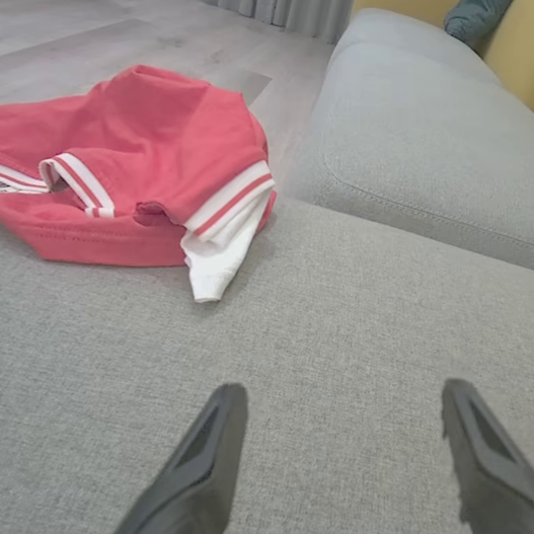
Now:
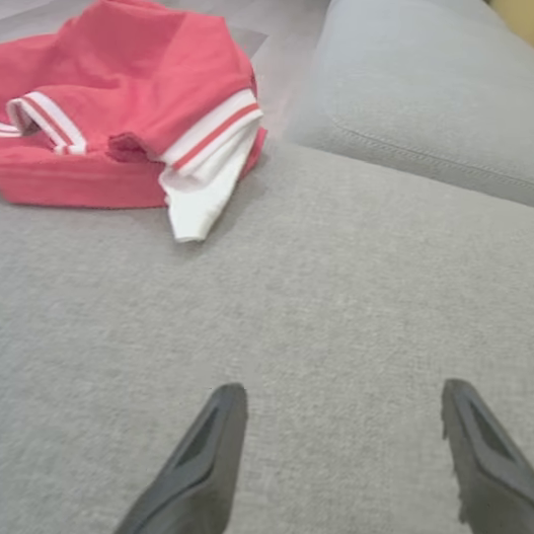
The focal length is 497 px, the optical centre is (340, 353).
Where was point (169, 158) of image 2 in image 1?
[191, 225]
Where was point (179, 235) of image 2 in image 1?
[198, 296]
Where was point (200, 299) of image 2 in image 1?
[215, 356]
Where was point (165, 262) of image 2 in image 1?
[184, 321]
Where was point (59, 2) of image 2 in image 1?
[71, 38]
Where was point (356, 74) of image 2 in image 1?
[357, 130]
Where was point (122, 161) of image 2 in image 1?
[147, 225]
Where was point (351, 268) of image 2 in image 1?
[351, 328]
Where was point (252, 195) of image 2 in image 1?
[262, 254]
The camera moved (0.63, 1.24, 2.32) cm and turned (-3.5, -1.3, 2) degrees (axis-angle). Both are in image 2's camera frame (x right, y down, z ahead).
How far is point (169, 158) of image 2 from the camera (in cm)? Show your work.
Match in image 1: (191, 225)
Lens distortion: small
Without the rotation = (191, 225) rotated by (3.5, 1.3, -2) degrees = (196, 198)
Shift in y = 198 - 158 = 40 px
Pixels from centre = 198 - 353 = -155 px
Depth = (focal length * move down - pixels from centre * move ahead) / shift = (497 * 1.24 - (-155) * 2.32) / 40 = (616.28 - (-359.6)) / 40 = 975.88 / 40 = 24.4 cm
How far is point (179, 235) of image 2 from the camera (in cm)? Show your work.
Match in image 1: (198, 296)
Lens distortion: small
Without the rotation = (198, 296) rotated by (3.5, 1.3, -2) degrees = (207, 270)
Shift in y = 270 - 235 = 35 px
Pixels from centre = 270 - 353 = -83 px
Depth = (focal length * move down - pixels from centre * move ahead) / shift = (497 * 1.24 - (-83) * 2.32) / 35 = (616.28 - (-192.56)) / 35 = 808.84 / 35 = 23.1 cm
